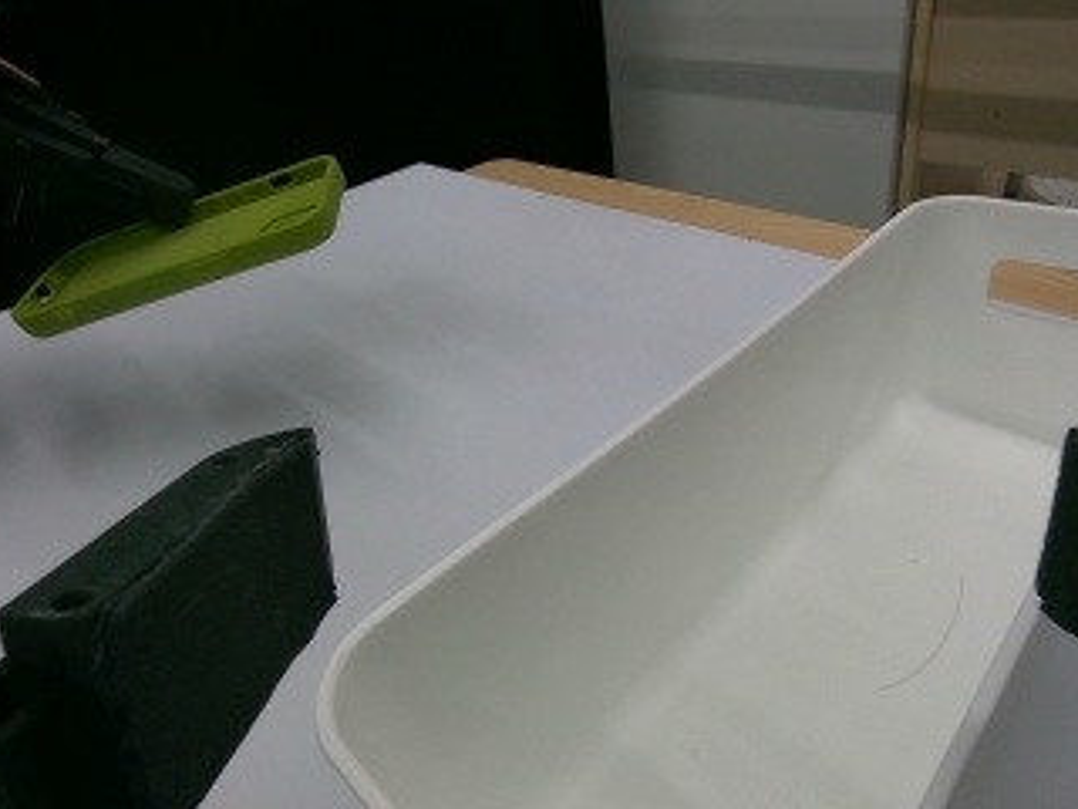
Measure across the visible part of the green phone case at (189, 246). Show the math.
Actual span ≈ 15.5 cm
Edges: (11, 310), (341, 192)
Span in pixels = √((341 − 11)² + (310 − 192)²) = 350 px
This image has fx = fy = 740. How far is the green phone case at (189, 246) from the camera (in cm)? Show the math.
Depth = focal length × actual span / span in pixels = 740 × 15.5 / 350 = 32.8 cm
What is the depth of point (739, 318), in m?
0.412
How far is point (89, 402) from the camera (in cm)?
41.5
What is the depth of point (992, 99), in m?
1.317
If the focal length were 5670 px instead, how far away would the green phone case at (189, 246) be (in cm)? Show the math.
Depth = focal length × actual span / span in pixels = 5670 × 15.5 / 350 = 251.1 cm
